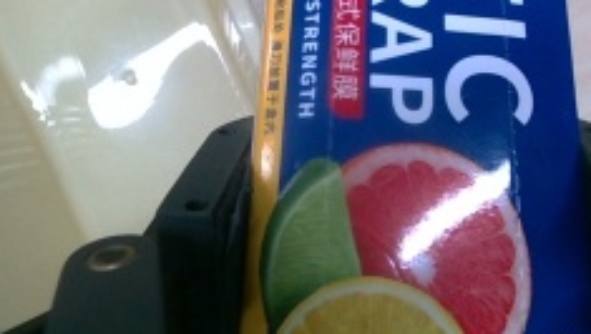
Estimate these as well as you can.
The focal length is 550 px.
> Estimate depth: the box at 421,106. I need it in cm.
about 8.6 cm
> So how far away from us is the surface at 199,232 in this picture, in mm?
about 73 mm
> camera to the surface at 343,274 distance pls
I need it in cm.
about 7.9 cm
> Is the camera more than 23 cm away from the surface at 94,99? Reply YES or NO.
YES
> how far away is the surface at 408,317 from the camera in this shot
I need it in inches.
about 2.9 in
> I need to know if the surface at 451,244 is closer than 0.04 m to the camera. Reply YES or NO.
NO
